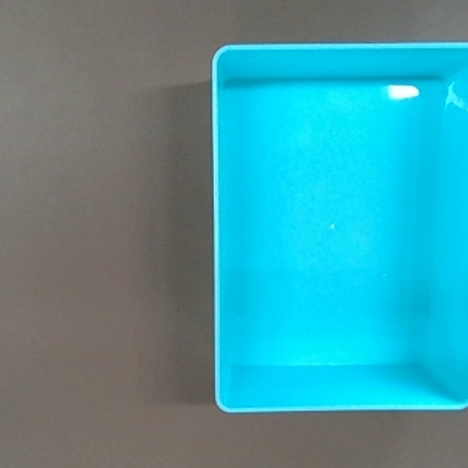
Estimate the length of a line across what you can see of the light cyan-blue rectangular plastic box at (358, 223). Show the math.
True size ≈ 32.0 cm
Edges: (357, 46), (361, 408)
Apparent size = √((361 - 357)² + (408 - 46)²) = 362 px
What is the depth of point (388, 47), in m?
0.467
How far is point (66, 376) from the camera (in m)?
0.640
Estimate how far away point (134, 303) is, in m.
0.622
